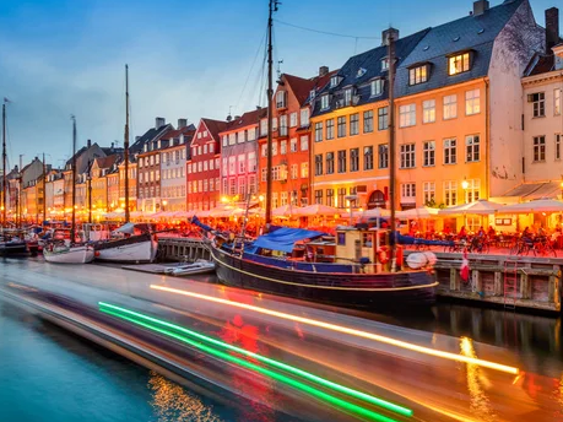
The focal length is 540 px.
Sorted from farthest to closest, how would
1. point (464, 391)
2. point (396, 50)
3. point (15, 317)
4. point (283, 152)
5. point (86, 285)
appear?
point (283, 152) > point (396, 50) > point (86, 285) > point (15, 317) > point (464, 391)

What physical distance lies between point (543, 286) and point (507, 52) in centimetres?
2042

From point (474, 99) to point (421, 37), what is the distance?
11085 mm

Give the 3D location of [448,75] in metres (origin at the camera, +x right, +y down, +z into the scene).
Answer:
(11.73, -9.52, 37.54)

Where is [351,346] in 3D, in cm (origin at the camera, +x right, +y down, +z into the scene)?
(194, 375, 1471)

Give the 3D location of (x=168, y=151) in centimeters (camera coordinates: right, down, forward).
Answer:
(-1666, -879, 8046)

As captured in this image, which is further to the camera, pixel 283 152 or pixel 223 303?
pixel 283 152

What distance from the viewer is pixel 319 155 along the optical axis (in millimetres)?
48685

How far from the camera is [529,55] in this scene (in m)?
36.6

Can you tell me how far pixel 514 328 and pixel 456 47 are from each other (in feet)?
84.8

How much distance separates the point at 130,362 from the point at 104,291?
1445cm

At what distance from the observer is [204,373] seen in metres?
13.2

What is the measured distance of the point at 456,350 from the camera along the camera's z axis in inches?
597

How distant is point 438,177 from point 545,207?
14.6m

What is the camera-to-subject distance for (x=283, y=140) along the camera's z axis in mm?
54774

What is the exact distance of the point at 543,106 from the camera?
113 feet

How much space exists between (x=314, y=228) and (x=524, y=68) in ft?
59.6

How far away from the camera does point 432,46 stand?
41.1 metres

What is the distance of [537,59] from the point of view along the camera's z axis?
1455 inches

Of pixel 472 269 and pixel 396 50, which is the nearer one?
pixel 472 269

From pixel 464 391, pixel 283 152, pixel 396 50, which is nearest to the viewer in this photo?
pixel 464 391

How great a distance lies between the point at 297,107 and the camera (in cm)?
5338

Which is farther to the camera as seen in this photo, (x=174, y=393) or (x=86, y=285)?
(x=86, y=285)
